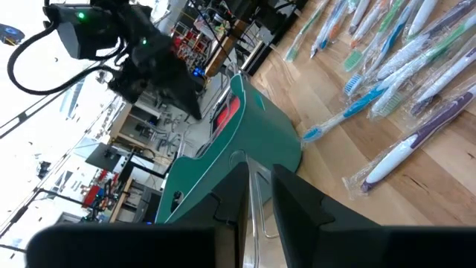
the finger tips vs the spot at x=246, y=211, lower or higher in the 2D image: Higher.
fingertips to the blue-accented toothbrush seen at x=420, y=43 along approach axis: 18 cm.
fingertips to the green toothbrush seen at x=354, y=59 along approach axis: 27 cm.
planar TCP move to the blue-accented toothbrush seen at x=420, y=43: 18 cm to the right; 6 cm up.
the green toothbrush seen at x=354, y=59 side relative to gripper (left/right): Right.
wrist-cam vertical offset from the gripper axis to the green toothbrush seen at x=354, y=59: 4 cm up.
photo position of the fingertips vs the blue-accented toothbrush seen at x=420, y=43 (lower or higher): Lower.
